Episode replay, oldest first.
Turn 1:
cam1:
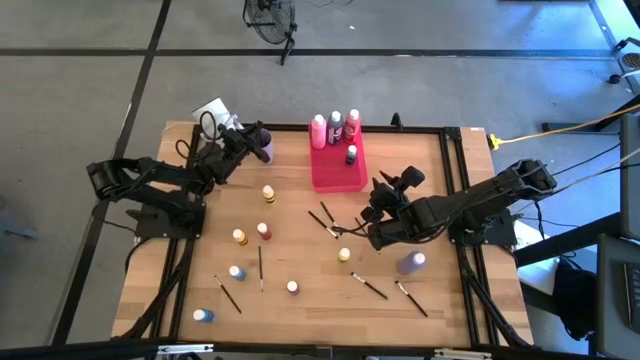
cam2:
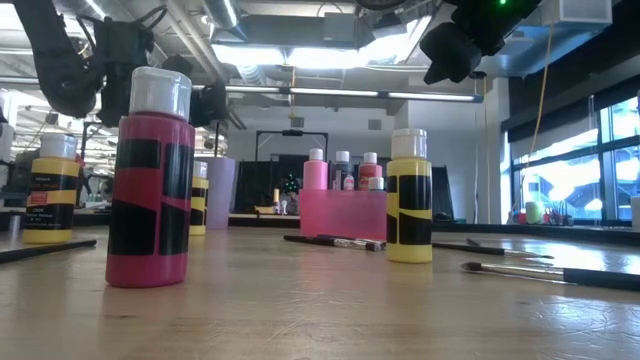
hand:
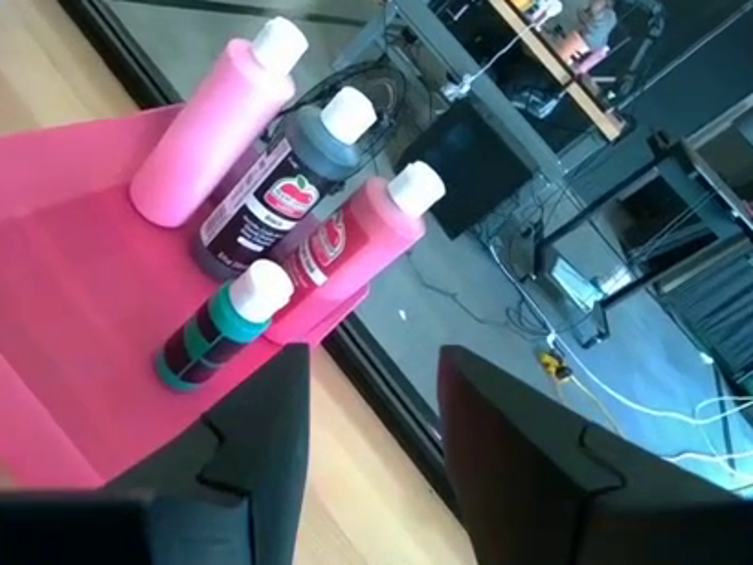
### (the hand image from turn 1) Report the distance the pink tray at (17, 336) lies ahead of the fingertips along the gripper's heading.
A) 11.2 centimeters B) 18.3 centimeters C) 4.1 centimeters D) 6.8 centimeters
B) 18.3 centimeters

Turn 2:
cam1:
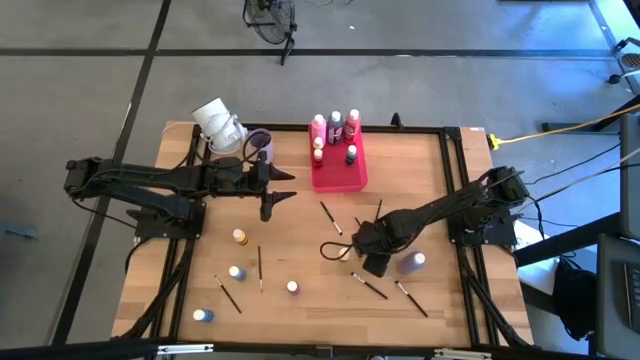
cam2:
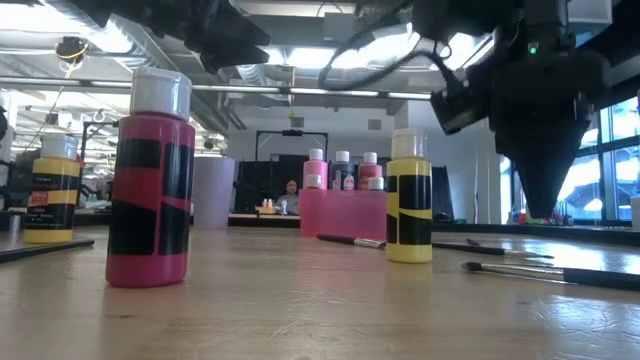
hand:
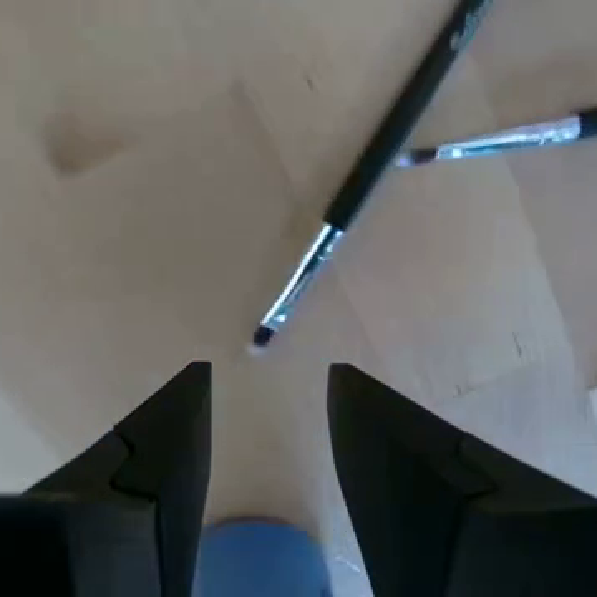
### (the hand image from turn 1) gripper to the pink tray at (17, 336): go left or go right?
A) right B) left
B) left

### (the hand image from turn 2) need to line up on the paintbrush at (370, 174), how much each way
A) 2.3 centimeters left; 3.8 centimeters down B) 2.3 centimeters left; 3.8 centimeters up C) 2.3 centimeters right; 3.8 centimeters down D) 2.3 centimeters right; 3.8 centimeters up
D) 2.3 centimeters right; 3.8 centimeters up

